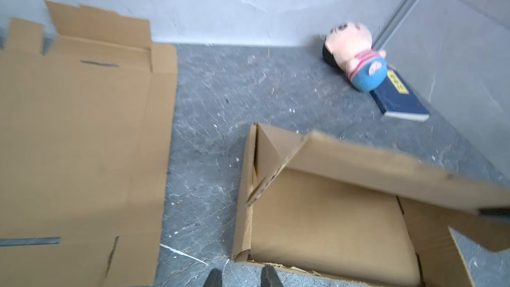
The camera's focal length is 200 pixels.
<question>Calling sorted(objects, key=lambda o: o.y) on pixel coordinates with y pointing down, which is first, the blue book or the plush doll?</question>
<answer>The plush doll.</answer>
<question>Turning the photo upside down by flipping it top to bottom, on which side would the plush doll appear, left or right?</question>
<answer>Right.</answer>
